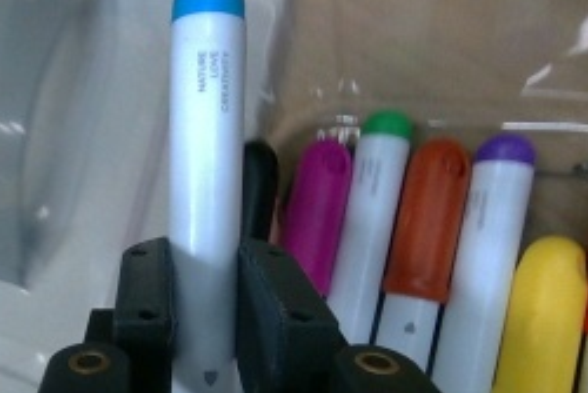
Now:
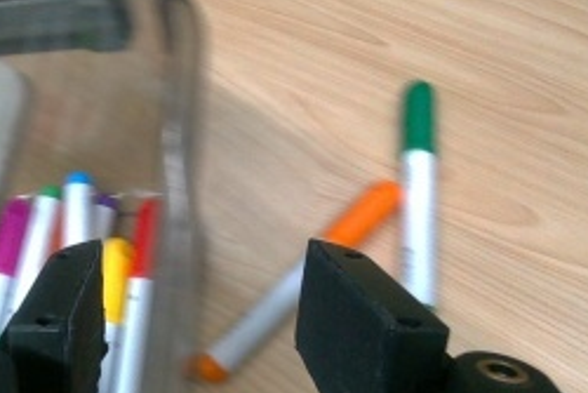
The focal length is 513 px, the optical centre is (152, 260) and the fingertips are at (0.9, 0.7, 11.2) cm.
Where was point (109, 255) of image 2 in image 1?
[546, 274]
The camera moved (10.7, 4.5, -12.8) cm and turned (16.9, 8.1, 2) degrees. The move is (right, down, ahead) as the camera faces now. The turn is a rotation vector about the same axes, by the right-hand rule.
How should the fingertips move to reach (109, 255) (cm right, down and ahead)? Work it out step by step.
Match in image 1: (546, 274)
Lens distortion: small
Without the rotation = (546, 274) rotated by (-16.9, -8.1, -2) degrees = (459, 410)
Disparity in x = 459 - 109 = 350 px
Pixels from centre = 459 - 152 = 307 px
Depth = (focal length * move right - pixels from centre * move ahead) / disparity = (513 * 10.7 - 307 * (-12.8)) / 350 = (5489.1 - (-3929.6)) / 350 = 9418.7 / 350 = 26.9 cm
Right of the camera = (x - centre x) * depth / focal length = (109 - 152) * 26.9 / 513 = -2.3 cm
Down from the camera = (y - centre y) * depth / focal length = (255 - 260) * 26.9 / 513 = -0.3 cm
From the fingertips = (right, down, depth) - fingertips = (-2.3, -0.3, 26.9) - (0.9, 0.7, 11.2) = (-3.2, -1.0, 15.7) cm
Would the fingertips close on that exact spot? no
